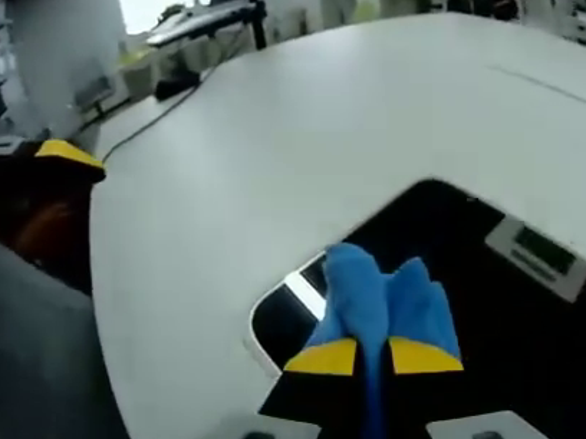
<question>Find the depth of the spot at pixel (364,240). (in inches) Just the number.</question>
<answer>6.7</answer>
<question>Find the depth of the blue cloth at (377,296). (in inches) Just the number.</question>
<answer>4.5</answer>
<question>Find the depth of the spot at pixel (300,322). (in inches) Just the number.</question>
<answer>5.6</answer>
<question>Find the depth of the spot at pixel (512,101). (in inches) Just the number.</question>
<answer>10.4</answer>
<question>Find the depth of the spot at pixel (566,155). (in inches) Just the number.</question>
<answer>7.2</answer>
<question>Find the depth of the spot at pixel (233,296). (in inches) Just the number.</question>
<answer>6.6</answer>
